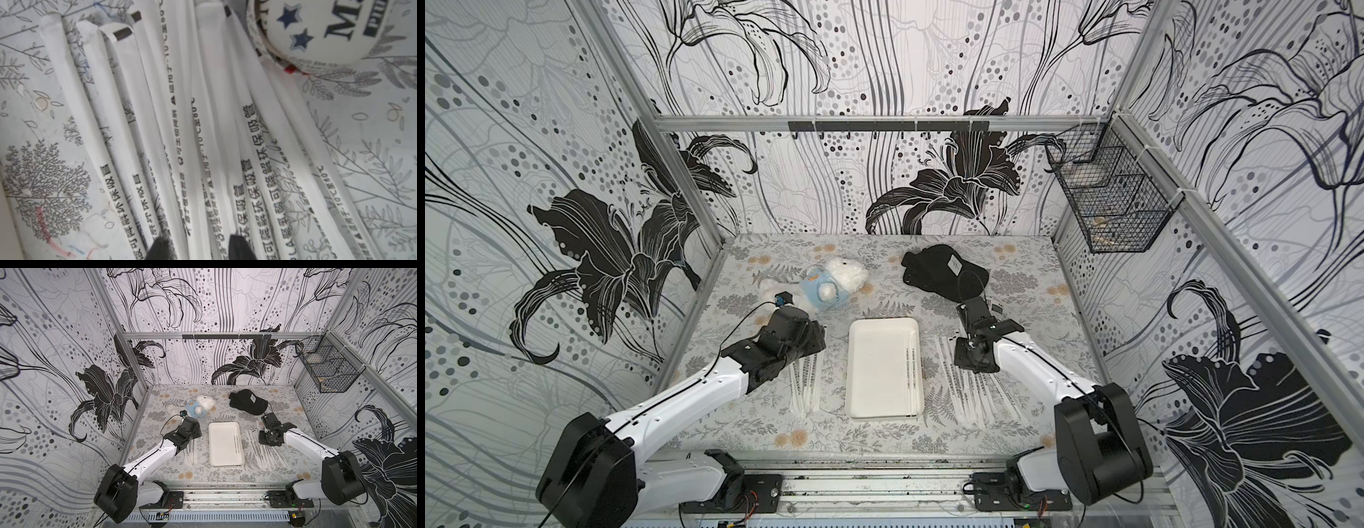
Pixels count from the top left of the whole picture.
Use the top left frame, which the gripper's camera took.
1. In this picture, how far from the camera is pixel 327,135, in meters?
Roughly 0.136 meters from the viewpoint.
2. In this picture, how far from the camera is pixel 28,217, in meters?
Roughly 0.156 meters from the viewpoint.
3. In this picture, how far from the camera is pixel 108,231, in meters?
Roughly 0.156 meters from the viewpoint.
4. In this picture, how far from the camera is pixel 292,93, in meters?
Roughly 0.128 meters from the viewpoint.
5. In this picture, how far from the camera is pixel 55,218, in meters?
Roughly 0.155 meters from the viewpoint.
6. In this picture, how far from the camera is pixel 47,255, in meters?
Roughly 0.162 meters from the viewpoint.
